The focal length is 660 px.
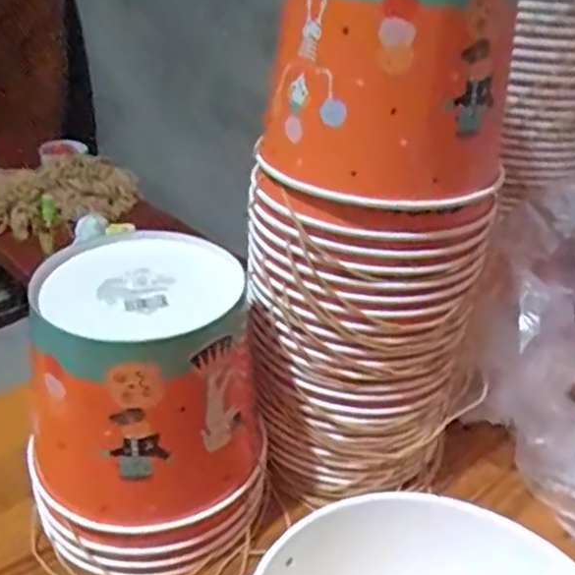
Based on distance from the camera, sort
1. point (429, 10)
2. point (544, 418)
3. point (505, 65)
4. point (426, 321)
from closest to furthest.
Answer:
1. point (429, 10)
2. point (505, 65)
3. point (426, 321)
4. point (544, 418)

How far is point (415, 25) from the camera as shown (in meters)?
0.352

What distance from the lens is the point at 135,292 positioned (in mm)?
417

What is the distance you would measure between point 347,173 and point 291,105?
5.4cm

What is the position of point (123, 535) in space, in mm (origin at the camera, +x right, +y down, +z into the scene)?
(-104, 157, 419)

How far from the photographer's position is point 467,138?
15.29 inches

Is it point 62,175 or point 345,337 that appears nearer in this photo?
point 345,337

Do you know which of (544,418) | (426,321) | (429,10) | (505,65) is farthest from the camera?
(544,418)

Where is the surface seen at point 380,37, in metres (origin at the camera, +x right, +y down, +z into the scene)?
(0.050, -0.134, 0.356)

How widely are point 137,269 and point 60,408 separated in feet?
0.326

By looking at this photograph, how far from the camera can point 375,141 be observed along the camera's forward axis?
375 millimetres

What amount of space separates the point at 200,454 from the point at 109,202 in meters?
0.989

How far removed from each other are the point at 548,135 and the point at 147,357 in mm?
364

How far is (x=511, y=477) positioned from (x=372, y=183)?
0.925 ft

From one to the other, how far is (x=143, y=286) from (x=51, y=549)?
7.44 inches

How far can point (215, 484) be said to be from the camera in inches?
16.72

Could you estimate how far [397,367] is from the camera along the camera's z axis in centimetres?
45.1

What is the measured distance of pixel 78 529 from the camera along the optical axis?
42.5 cm

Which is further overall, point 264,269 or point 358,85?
point 264,269

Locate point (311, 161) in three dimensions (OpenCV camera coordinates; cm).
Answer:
(1.4, -7.5, 39.2)

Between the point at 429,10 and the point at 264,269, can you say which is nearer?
the point at 429,10

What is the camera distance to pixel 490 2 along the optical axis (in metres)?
0.355

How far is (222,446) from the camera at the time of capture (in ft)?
1.360
